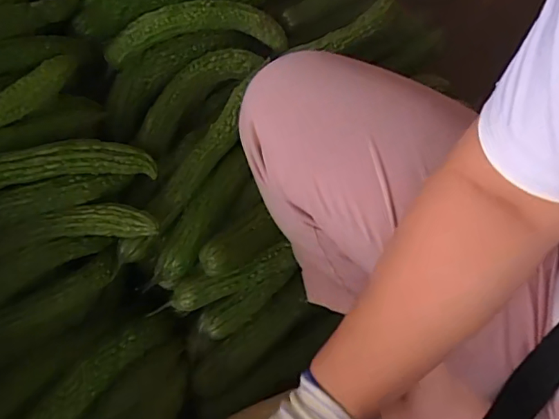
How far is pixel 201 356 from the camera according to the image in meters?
0.610

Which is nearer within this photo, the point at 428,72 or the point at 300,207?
the point at 300,207

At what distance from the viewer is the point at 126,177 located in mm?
599

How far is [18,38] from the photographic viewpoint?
1.905 feet

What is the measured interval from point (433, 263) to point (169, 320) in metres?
0.364

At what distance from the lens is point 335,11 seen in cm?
73.9

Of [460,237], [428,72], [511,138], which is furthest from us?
[428,72]

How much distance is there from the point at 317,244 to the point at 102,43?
401mm

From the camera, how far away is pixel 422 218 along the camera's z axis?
34.2 centimetres

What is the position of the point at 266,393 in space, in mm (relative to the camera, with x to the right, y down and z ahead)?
(-17, 218, 626)

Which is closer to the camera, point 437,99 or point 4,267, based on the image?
point 437,99

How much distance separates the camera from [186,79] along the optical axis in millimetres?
639

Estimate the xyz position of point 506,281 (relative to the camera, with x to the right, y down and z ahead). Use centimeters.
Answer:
(14.1, 4.4, 34.0)

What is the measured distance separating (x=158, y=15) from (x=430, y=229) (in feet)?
1.564

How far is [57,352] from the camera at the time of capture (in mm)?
587

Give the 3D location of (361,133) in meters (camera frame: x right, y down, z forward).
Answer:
(0.070, -0.066, 0.445)

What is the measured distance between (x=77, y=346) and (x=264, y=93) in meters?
0.375

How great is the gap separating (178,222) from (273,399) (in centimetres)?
23.8

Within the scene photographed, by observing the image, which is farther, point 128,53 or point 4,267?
point 128,53

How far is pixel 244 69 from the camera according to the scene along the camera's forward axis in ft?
2.186

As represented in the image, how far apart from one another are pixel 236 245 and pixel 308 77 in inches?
8.05

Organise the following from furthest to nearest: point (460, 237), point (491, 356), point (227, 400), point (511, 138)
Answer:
point (227, 400) > point (491, 356) > point (460, 237) > point (511, 138)

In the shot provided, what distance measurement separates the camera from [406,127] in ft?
1.451
